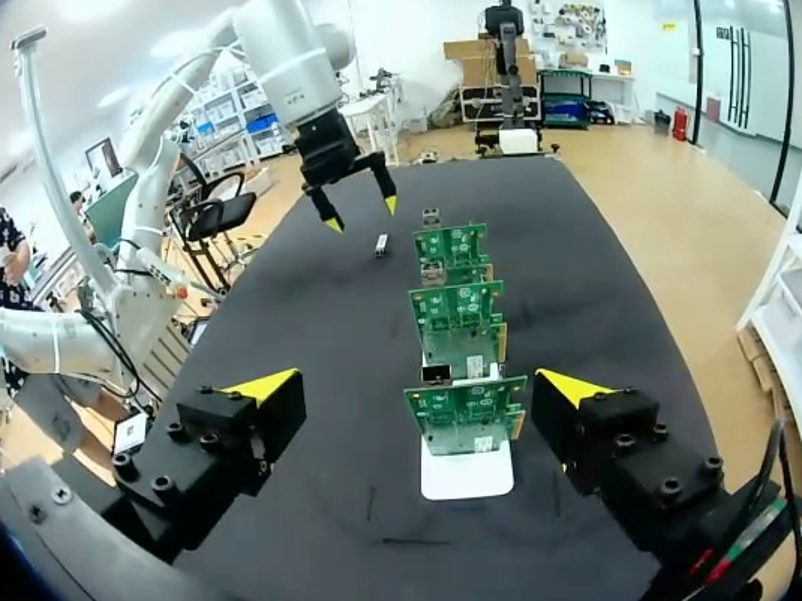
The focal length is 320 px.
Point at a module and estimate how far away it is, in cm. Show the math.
Location: (460, 330)
Opposite edges: (420, 337), (505, 327)
Span in the image = sqrt((505 - 420)**2 + (337 - 327)**2) = 86 px
True span ~ 6.6 cm
Depth = focal length * true span / span in the image = 320 * 6.6 / 86 = 24.6 cm
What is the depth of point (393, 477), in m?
0.237
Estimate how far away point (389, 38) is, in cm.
293.7
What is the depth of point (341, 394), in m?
0.315
